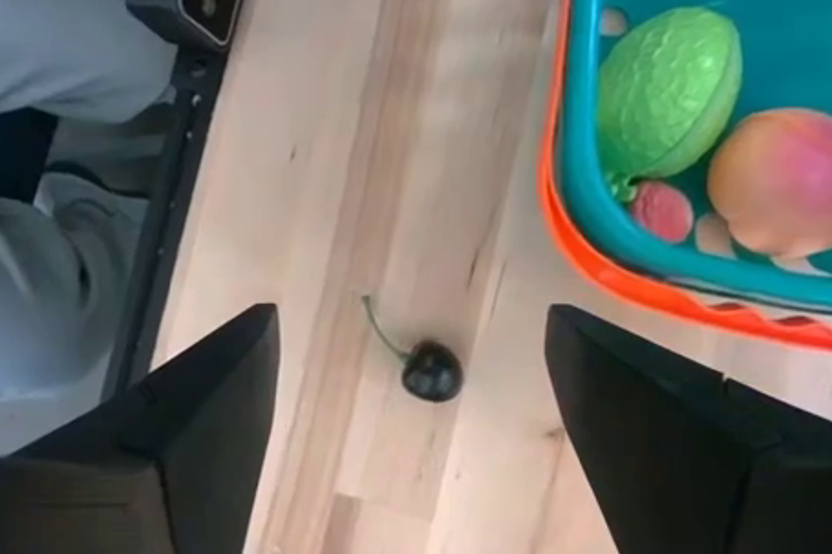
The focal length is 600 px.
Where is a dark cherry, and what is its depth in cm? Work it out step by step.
Location: (434, 373)
Endpoints: (404, 357), (461, 386)
Span in the image = sqrt((461 - 404)^2 + (386 - 357)^2) = 64 px
True span: about 2.6 cm
Distance = focal length * true span / span in the image = 600 * 2.6 / 64 = 24.4 cm
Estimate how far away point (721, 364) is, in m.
0.243
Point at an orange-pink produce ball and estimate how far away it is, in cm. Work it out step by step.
Location: (790, 185)
Endpoints: (790, 108), (790, 256)
Span in the image = 256 - 108 = 148 px
True span: about 5.4 cm
Distance = focal length * true span / span in the image = 600 * 5.4 / 148 = 21.9 cm
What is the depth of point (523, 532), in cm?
24.8
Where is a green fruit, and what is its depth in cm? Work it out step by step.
Location: (670, 74)
Endpoints: (631, 31), (700, 156)
Span in the image = sqrt((700 - 631)^2 + (156 - 31)^2) = 143 px
True span: about 5.2 cm
Distance = focal length * true span / span in the image = 600 * 5.2 / 143 = 21.8 cm
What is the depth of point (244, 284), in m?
0.272
